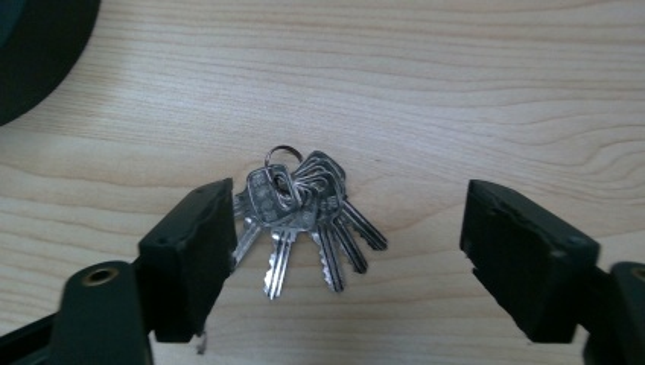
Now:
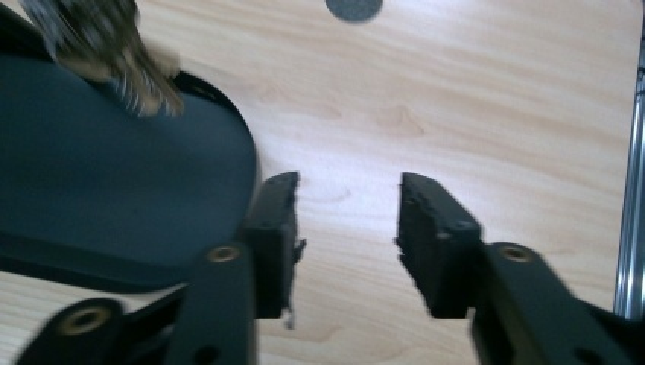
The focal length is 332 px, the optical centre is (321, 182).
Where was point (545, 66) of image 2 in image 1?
out of view
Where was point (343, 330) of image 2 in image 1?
[255, 165]
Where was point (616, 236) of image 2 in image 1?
out of view
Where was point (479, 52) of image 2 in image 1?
out of view
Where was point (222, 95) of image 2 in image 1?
out of view
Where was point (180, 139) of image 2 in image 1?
out of view
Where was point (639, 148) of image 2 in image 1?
out of view
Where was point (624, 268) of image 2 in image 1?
out of view
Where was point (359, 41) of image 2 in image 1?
out of view
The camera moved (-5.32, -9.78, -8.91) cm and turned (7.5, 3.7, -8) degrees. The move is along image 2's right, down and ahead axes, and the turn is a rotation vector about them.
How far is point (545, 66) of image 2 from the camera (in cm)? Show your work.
In image 1: out of view, so can't triangulate
Depth by eye ≈ 27.5 cm
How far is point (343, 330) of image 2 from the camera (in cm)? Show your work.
In image 1: (255, 165)
Lens distortion: small
Corrected for the turn = (255, 165) rotated by (-7.5, -3.7, 8) degrees = (232, 198)
Shift in y = 198 - 330 = -132 px
Pixels from centre = 198 - 182 = 16 px
Depth = (focal length × move down - pixels from centre × move ahead) / shift = (332 × (-9.78) - 16 × (-8.91)) / (-132) = (-3246.96 - (-142.56)) / (-132) = -3104.4 / (-132) = 23.5 cm
